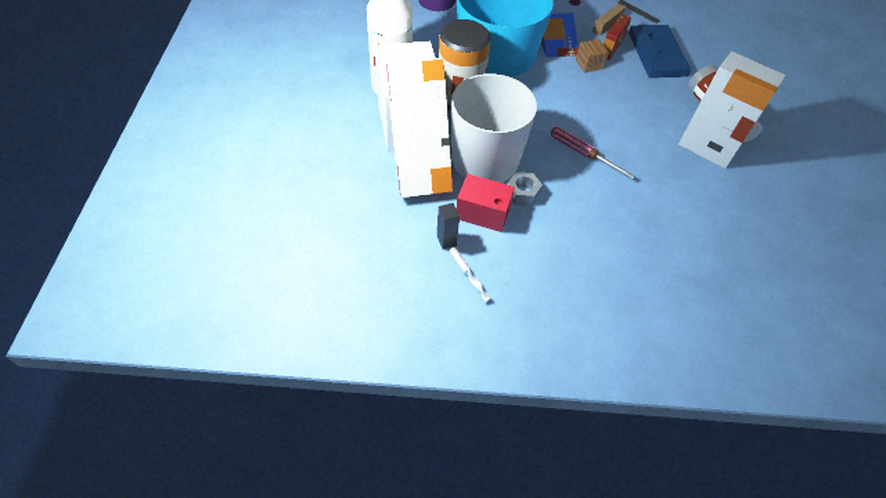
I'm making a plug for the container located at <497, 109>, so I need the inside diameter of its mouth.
100 millimeters.
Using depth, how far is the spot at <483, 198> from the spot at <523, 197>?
65 millimeters.
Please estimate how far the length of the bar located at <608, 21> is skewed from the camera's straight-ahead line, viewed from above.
37 degrees.
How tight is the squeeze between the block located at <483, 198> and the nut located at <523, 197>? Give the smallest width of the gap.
8 millimeters.
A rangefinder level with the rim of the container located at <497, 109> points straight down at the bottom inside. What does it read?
98 millimeters.
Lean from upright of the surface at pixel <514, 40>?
5 degrees.
